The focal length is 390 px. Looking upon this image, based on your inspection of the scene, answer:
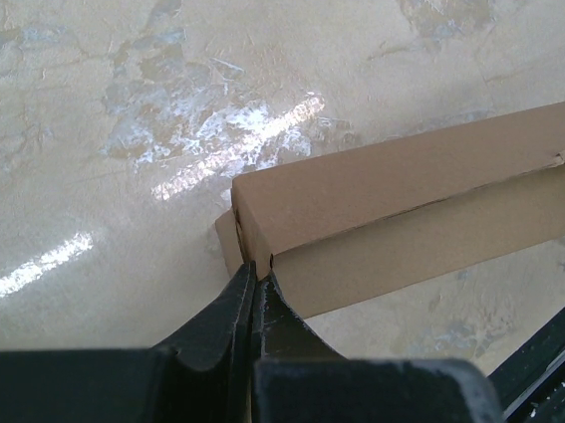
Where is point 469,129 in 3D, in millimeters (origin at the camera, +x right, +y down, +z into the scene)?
(81, -35, 168)

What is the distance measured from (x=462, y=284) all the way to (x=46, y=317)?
0.267 metres

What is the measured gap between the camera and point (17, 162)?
0.703ft

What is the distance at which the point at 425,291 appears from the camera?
0.880 feet

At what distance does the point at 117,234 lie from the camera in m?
0.224

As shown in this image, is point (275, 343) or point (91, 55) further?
point (91, 55)

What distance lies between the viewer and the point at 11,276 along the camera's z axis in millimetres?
210

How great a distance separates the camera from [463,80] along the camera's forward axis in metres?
0.286

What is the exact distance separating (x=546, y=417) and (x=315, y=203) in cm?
27.5

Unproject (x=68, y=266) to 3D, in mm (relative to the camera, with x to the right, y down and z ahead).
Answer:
(-121, 31, 217)

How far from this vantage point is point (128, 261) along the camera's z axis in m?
0.225

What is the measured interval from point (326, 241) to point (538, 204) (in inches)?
4.12

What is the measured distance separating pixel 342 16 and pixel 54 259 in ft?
0.786

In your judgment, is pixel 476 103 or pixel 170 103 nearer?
pixel 170 103

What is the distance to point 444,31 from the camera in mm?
285

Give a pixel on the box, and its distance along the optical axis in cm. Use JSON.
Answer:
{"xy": [411, 208], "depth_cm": 13.7}

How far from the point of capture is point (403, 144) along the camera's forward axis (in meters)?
0.160
